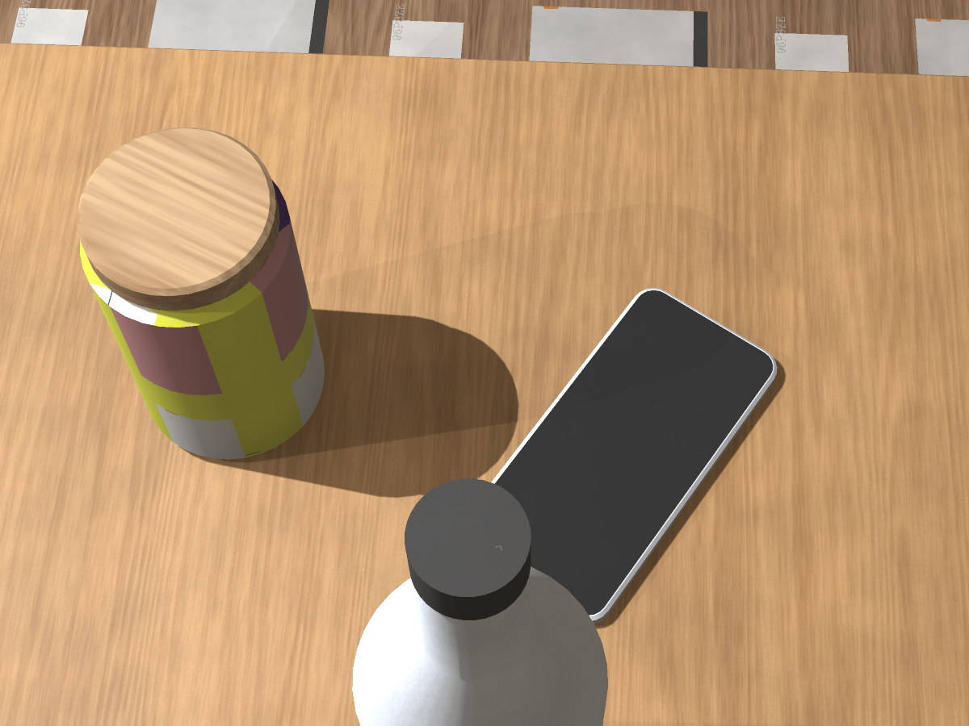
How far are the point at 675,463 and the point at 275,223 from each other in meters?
0.209

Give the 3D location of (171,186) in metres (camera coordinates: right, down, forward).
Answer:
(-0.117, -0.066, 0.632)

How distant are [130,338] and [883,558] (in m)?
0.324

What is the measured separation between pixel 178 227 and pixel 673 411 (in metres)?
0.237

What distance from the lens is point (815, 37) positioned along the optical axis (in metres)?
1.608

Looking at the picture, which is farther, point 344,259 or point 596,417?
point 344,259

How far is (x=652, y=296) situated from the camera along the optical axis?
30.08 inches

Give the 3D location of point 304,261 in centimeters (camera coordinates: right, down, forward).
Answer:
(-8.4, -4.7, 78.6)

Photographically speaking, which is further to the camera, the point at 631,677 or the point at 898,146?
the point at 898,146

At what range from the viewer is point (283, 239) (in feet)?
2.103

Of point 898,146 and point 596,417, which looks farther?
point 898,146

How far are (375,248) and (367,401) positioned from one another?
0.259ft

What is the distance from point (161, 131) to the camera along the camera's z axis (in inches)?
25.32

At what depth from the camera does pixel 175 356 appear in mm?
648

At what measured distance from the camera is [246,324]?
641 mm

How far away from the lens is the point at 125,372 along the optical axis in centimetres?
76.2

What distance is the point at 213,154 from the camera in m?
0.638

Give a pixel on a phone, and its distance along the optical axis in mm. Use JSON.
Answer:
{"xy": [631, 443], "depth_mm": 731}
